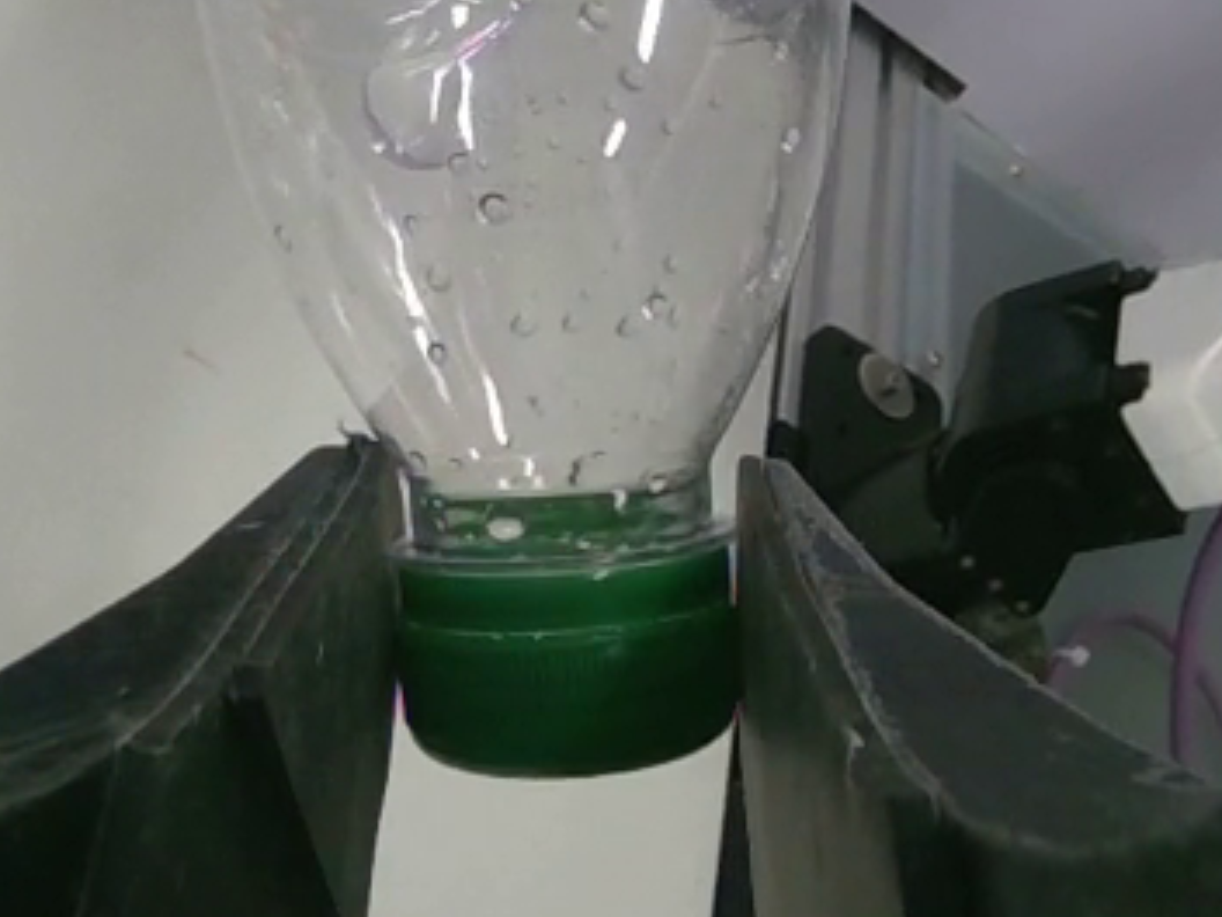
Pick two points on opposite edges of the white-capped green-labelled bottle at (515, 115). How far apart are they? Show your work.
Actual size ≈ 5.4 cm
Edges: (229, 120), (830, 111)
Size in pixels = √((830 - 229)² + (120 - 111)²) = 601 px
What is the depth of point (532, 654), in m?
0.126
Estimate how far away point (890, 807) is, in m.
0.064
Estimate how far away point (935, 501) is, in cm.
51.5
